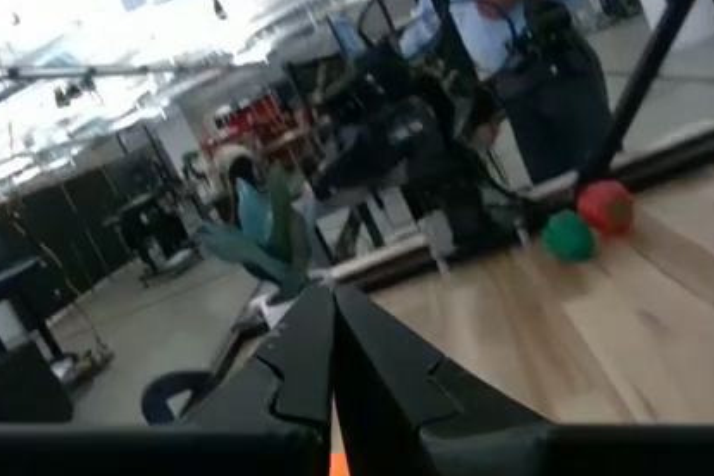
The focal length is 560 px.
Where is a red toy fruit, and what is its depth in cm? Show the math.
Position in the image: (604, 202)
Edge pixels: (605, 181), (605, 235)
Apparent size = 235 - 181 = 54 px
Physical size ≈ 5.9 cm
Distance from the camera = focal length × physical size / apparent size = 560 × 5.9 / 54 = 61.2 cm
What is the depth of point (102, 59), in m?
4.686
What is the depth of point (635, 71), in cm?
65.8
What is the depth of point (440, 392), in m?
0.065
